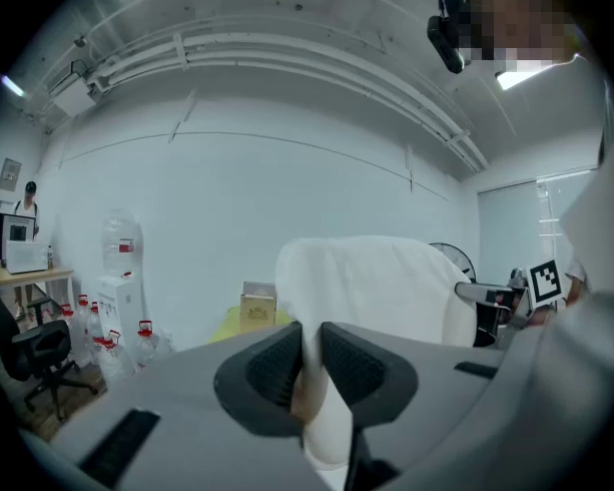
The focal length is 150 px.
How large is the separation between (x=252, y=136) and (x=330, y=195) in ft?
2.88

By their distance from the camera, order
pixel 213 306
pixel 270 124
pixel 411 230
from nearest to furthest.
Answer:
pixel 213 306 → pixel 270 124 → pixel 411 230

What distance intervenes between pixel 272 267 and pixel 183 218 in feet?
2.72

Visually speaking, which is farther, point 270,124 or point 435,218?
point 435,218

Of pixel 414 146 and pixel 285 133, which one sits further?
pixel 414 146

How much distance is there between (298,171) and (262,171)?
303 millimetres

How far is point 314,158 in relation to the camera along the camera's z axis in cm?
125.1

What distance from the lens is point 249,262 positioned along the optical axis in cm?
112.4

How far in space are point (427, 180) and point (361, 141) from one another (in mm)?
1059

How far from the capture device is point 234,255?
3.610 ft

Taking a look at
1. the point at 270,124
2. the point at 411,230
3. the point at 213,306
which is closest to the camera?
the point at 213,306

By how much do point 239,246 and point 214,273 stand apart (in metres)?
0.29

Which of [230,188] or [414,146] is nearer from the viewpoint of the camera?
[230,188]

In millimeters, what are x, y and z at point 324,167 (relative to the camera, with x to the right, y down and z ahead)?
(151, -702, 1269)

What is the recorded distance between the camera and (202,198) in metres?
1.05

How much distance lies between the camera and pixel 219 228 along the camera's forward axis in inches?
42.48

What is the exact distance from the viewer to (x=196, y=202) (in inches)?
40.86

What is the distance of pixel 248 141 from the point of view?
3.707 feet

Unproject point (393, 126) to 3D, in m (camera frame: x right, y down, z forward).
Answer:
(1.130, -1.578, 1.528)

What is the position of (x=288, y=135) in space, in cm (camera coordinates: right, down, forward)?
(-16.9, -101.1, 121.0)

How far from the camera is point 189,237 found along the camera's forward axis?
3.362ft

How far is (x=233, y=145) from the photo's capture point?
110.2cm

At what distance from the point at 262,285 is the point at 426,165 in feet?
7.99
